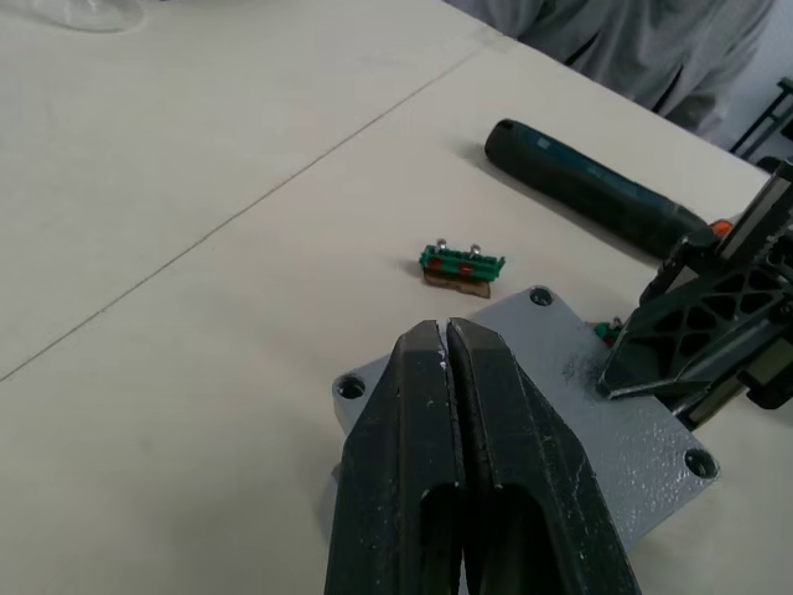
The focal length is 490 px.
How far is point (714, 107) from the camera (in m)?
0.826
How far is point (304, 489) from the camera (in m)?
0.188
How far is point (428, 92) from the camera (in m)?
0.443
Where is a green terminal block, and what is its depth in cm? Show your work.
Pixel: (472, 265)
Endpoints: (421, 255), (502, 267)
Apparent size = sqrt((502 - 421)^2 + (267 - 255)^2) = 82 px
Real size: about 4.8 cm
Distance = focal length * real size / apparent size = 490 * 4.8 / 82 = 28.7 cm
